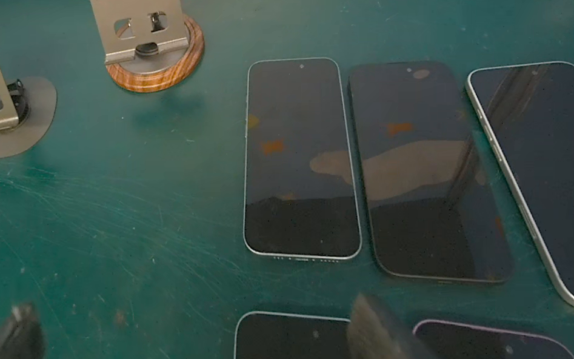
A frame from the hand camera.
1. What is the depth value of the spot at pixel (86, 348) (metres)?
approx. 0.245 metres
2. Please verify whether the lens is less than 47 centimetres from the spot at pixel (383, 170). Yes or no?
yes
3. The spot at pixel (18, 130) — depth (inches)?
approx. 12.2 inches
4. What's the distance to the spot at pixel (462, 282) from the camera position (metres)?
approx. 0.270 metres
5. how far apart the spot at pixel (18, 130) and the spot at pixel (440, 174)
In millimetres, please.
approx. 322 millimetres
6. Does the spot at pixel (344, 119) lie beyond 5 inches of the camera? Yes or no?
yes
